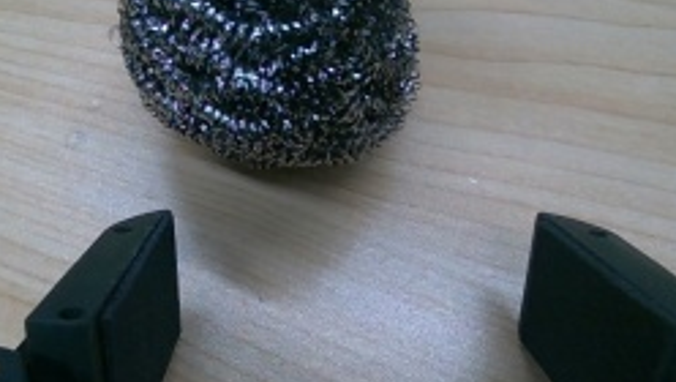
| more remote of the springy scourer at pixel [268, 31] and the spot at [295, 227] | The spot at [295, 227]. |
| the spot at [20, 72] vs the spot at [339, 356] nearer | The spot at [339, 356]. |
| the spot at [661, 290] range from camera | 72 millimeters. |
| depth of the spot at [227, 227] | 118 millimeters. |
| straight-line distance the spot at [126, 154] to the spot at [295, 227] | 40 millimeters. |
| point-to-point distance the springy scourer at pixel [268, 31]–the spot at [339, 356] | 57 millimeters. |
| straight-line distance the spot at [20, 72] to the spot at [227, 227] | 65 millimeters. |
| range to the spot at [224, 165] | 125 millimeters. |
